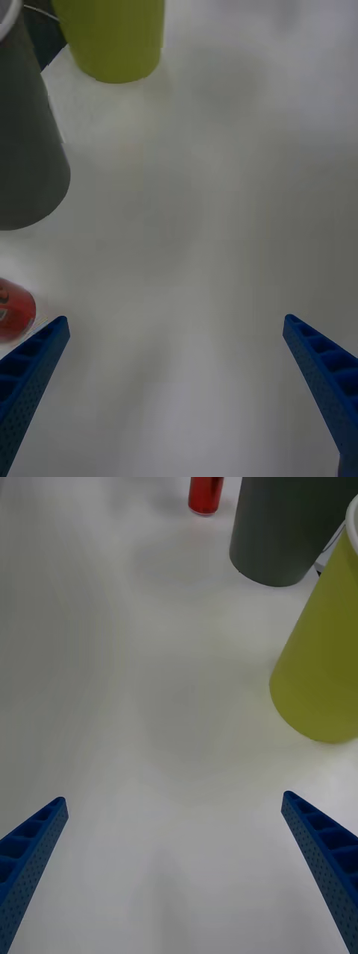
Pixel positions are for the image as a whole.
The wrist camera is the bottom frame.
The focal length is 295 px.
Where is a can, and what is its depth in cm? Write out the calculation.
Location: (204, 495)
Opposite edges: (188, 493), (220, 497)
Size in the image = √((220 − 188)² + (497 − 493)²) = 32 px
Actual size ≈ 6.7 cm
Distance = focal length × actual size / size in the image = 295 × 6.7 / 32 = 61.8 cm
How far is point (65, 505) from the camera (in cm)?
56.9
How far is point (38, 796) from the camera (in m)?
0.316
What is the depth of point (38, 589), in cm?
45.5
